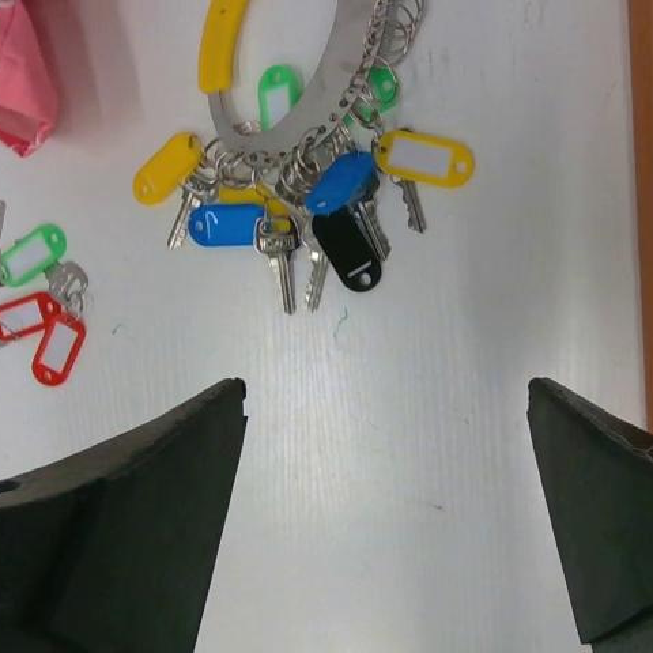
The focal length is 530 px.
1. For a person standing where the camera is and facing the same way, which hand, right or left, is nearer to the green tag near (41, 248)?
left
2. In a 180-degree rotated copy of this photo, is the gripper to the right of the green tag near (41, 248)?
no
3. Reading the photo as a north-up map, which of the yellow tag near (415, 157) or the red tag near (64, 333) would you reach first when walking in from its southern edge?
the red tag
4. If this camera image were flipped horizontally once, which side of the red tag near (64, 333) would the yellow tag near (415, 157) be on: left or right?
left
5. Should the camera swing left or right to carry the red tag near (64, 333) away from the centre of the view?
right
